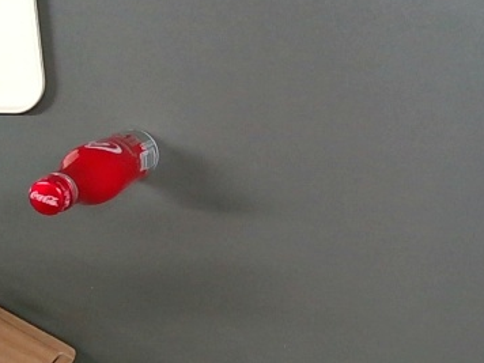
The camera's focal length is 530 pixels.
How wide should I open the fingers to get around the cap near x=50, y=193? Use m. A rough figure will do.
Approx. 0.03 metres
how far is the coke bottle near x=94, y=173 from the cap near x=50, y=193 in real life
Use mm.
Approx. 50 millimetres
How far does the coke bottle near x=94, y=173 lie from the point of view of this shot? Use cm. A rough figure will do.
Approx. 42 centimetres
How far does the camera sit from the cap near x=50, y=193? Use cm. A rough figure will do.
Approx. 37 centimetres
